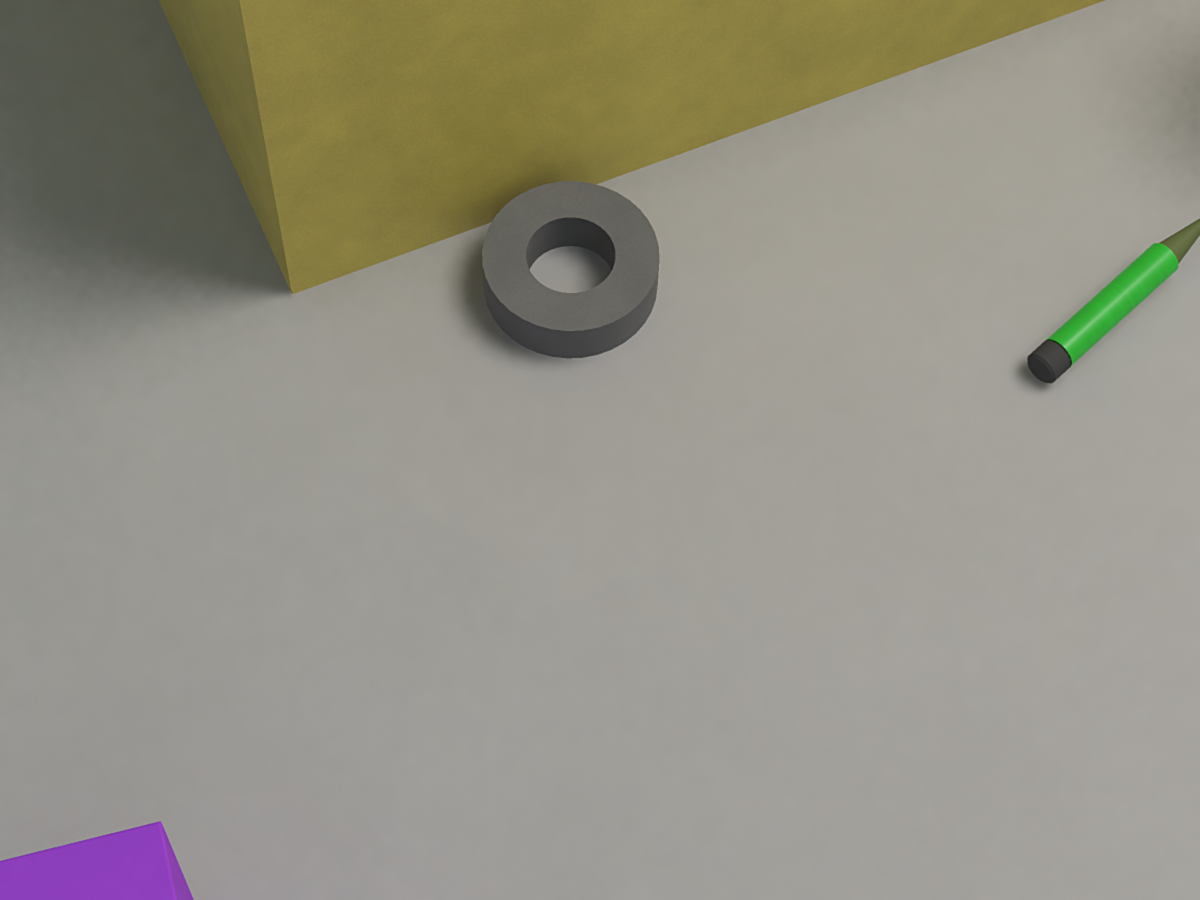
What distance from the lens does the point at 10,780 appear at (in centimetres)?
80.1

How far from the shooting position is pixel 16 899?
27.78 inches

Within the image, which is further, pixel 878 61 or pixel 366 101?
pixel 878 61

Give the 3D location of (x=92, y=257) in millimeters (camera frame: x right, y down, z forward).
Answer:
(-185, -70, 897)

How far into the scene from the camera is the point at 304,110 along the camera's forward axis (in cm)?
80.2

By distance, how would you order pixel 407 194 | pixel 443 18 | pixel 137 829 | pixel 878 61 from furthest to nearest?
pixel 878 61, pixel 407 194, pixel 443 18, pixel 137 829

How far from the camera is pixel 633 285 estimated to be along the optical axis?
87.2 centimetres

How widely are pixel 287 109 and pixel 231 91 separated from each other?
0.171 ft

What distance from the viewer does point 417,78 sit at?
813 millimetres

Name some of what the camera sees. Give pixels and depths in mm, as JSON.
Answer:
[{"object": "marker", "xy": [1111, 305], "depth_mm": 879}]

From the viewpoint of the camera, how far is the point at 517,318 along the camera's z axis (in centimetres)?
86.7

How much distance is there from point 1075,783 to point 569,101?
0.290 metres

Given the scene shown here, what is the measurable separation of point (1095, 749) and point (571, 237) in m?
0.261

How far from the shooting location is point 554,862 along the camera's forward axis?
791 millimetres

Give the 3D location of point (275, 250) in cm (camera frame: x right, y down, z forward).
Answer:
(-11.7, -7.2, 89.0)

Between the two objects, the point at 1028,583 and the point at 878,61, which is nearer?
the point at 1028,583

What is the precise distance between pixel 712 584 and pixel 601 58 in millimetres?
185

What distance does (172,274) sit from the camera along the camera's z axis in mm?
894
